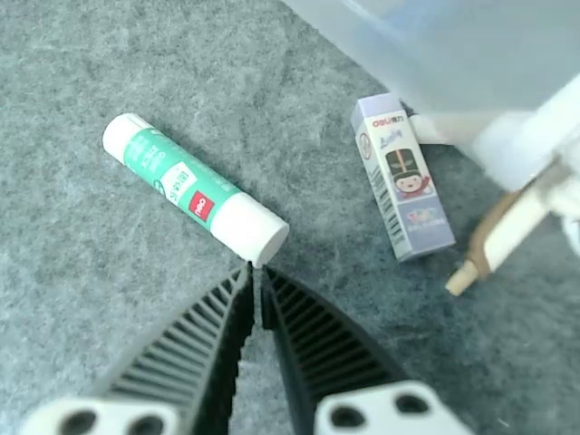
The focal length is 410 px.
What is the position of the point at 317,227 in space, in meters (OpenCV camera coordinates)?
(0.012, 0.003, 0.173)

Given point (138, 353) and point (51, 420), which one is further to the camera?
point (138, 353)

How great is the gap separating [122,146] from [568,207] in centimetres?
16.7

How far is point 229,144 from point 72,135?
0.236 ft

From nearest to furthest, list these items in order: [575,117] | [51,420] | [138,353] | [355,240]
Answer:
[51,420] → [138,353] → [575,117] → [355,240]

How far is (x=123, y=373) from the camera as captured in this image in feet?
0.283

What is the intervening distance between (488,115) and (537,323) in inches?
3.26

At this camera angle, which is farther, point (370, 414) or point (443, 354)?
point (443, 354)

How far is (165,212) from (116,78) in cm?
7.0

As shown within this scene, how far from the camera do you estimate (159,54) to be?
0.191 m

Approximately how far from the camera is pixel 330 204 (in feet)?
0.574

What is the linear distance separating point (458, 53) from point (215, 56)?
10.5cm

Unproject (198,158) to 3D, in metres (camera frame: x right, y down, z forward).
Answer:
(-0.041, -0.027, 0.180)

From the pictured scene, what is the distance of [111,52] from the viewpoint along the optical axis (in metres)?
0.193

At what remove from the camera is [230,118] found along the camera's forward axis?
0.184 metres

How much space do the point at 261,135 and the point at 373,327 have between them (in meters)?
0.095

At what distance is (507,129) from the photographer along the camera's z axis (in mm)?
139

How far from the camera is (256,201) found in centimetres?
16.1

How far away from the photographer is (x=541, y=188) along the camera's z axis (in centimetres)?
13.7

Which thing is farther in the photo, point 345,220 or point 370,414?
point 345,220

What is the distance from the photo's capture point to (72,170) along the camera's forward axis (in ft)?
0.595

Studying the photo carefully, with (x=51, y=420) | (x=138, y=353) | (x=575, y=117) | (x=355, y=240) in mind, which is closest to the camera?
(x=51, y=420)

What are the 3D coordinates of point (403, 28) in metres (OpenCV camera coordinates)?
(0.044, -0.074, 0.158)
